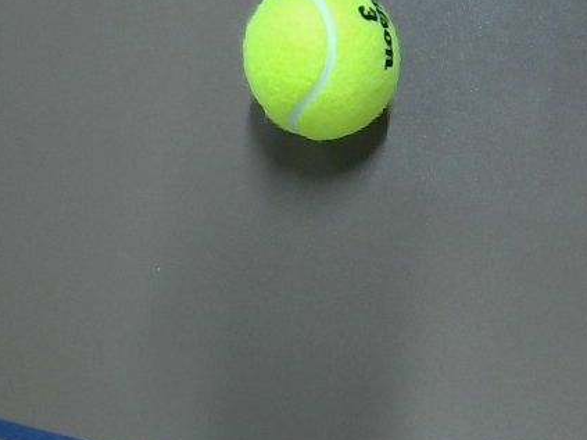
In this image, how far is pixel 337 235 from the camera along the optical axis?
312 mm

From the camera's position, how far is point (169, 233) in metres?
0.327

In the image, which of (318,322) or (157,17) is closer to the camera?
(318,322)

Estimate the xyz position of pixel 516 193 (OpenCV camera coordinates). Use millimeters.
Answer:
(107, -13, 299)

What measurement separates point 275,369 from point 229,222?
0.249 ft

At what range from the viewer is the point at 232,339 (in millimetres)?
316

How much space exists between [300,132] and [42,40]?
0.156 m

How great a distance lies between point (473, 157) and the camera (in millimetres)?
304

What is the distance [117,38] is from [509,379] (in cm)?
25.9

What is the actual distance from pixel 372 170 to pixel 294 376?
0.108 meters

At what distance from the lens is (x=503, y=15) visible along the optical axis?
1.009 feet

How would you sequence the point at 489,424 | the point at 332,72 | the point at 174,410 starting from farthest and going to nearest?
the point at 174,410 > the point at 489,424 > the point at 332,72

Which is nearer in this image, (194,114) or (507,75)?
(507,75)

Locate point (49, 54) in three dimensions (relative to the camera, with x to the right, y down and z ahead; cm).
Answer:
(-12.5, -8.4, 34.6)

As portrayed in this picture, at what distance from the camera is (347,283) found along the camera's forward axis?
1.015ft

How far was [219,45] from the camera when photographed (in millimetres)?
331

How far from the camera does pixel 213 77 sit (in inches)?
12.99

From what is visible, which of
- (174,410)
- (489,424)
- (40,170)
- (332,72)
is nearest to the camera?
(332,72)

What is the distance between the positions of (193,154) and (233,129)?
0.024 metres

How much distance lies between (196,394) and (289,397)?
0.046 meters

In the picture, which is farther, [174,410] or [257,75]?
[174,410]

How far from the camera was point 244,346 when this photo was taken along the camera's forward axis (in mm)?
315

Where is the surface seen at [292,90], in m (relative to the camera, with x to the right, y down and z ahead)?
(0.000, -0.052, 0.265)
